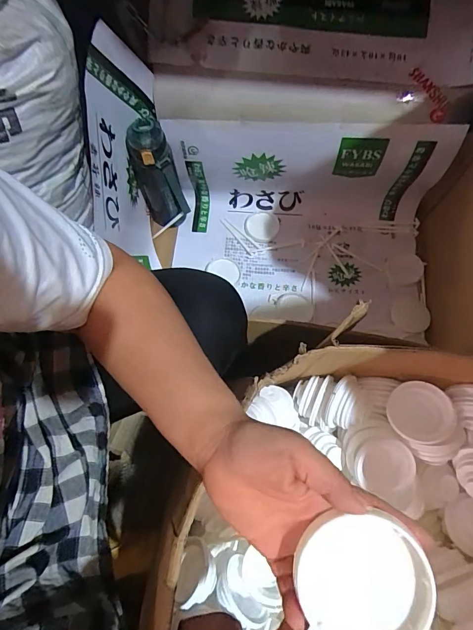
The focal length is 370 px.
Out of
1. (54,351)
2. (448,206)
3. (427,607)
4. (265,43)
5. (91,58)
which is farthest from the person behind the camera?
(448,206)

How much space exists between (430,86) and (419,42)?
0.07m

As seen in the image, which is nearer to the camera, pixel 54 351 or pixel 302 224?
pixel 54 351

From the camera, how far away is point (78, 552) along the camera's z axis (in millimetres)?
457

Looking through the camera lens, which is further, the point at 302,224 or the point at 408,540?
the point at 302,224

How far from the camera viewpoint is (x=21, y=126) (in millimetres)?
481

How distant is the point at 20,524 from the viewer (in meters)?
0.40

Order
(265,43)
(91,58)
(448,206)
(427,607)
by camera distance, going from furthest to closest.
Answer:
(448,206) > (265,43) > (91,58) > (427,607)

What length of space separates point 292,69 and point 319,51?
0.163 ft

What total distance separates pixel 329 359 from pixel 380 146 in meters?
0.45

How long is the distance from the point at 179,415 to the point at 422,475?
383 millimetres

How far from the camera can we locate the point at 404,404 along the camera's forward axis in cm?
45.0

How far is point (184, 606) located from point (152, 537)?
11.86 inches

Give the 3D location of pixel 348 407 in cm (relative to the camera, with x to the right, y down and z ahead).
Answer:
(13.9, 11.6, 46.2)

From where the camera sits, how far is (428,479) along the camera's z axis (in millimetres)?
486

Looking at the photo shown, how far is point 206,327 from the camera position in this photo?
1.404 feet

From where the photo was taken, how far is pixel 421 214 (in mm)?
810

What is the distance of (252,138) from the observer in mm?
676

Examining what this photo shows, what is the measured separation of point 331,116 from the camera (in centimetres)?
63.5

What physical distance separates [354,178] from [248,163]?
220 millimetres

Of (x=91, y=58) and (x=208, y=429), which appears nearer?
(x=208, y=429)

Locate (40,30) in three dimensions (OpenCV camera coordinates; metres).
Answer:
(-0.241, -0.350, 0.455)

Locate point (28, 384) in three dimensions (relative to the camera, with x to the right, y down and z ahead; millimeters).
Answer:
(-225, 76, 402)
